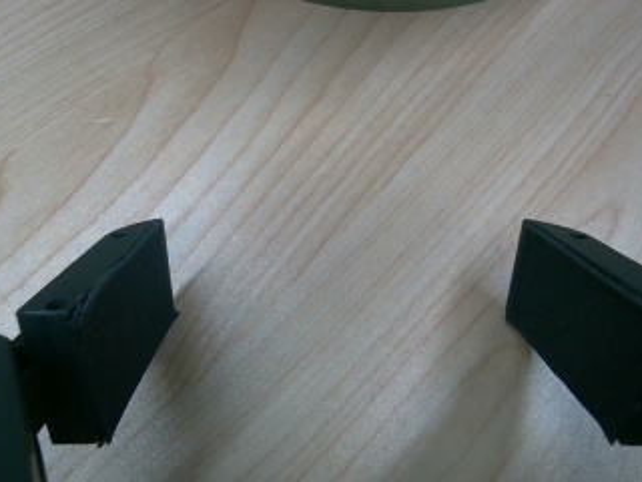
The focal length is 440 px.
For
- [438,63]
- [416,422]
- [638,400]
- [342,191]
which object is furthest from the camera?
[438,63]

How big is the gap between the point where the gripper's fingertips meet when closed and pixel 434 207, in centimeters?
3.0

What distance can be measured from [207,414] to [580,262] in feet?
0.255

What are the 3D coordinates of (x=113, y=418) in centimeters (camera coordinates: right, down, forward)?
(-3.3, 2.9, 6.8)

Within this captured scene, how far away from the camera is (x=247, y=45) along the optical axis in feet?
0.461

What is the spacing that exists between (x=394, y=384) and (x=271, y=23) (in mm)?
120

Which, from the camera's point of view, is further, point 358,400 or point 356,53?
point 356,53

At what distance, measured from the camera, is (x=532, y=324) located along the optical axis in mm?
86

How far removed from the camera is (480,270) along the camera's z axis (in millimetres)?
109

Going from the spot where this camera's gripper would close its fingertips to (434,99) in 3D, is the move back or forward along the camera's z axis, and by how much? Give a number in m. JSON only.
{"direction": "forward", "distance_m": 0.020}

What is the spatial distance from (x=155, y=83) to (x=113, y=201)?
4.3cm

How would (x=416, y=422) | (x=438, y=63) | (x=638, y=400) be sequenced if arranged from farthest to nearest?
(x=438, y=63) > (x=416, y=422) > (x=638, y=400)

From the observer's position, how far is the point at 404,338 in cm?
10.1

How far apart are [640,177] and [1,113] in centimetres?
18.6

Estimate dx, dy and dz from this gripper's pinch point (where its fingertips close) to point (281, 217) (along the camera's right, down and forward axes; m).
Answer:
(-0.016, -0.014, 0.000)

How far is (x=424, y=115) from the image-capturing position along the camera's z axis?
130 mm

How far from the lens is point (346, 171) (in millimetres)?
121

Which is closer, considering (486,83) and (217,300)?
(217,300)

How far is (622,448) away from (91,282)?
10.8cm

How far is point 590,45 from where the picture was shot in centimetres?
14.5

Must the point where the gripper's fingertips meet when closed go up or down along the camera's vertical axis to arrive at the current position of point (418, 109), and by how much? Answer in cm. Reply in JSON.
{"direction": "up", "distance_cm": 4.7}

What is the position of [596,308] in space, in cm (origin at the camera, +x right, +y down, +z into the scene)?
(4.3, 1.1, 6.9)

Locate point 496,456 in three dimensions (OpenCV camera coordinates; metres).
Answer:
(0.036, 0.045, 0.091)

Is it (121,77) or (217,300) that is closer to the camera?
(217,300)

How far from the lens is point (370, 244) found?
0.111m

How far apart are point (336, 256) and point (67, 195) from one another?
74mm

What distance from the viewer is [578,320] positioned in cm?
7.3
